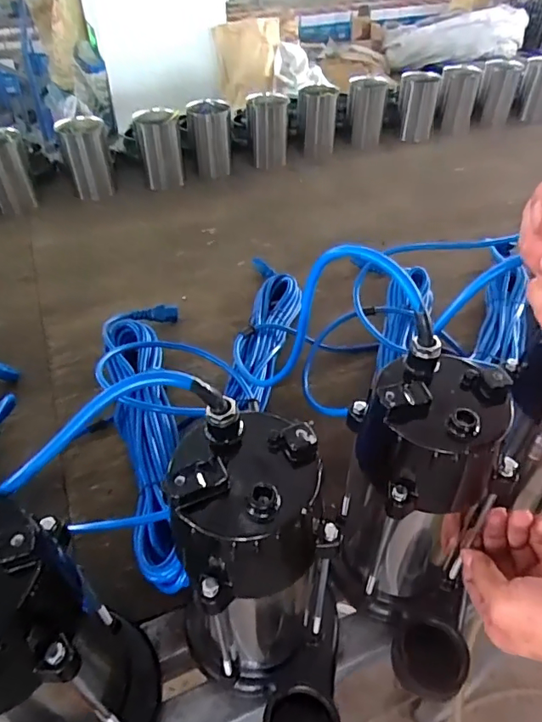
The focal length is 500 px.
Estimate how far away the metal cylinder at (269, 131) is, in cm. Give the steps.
Endpoints: (267, 91), (267, 170)
Physical size ≈ 17.2 cm
Size in pixels = 170 − 91 = 79 px
Distance from the camera = focal length × physical size / size in pixels = 500 × 17.2 / 79 = 108.9 cm
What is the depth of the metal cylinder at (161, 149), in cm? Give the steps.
Endpoints: (153, 108), (160, 191)
Physical size ≈ 17.3 cm
Size in pixels = √((160 − 153)² + (191 − 108)²) = 83 px
Distance from the camera = focal length × physical size / size in pixels = 500 × 17.3 / 83 = 104.2 cm
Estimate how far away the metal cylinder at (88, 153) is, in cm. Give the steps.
Endpoints: (75, 116), (103, 199)
Physical size ≈ 17.5 cm
Size in pixels = √((103 − 75)² + (199 − 116)²) = 88 px
Distance from the camera = focal length × physical size / size in pixels = 500 × 17.5 / 88 = 99.4 cm
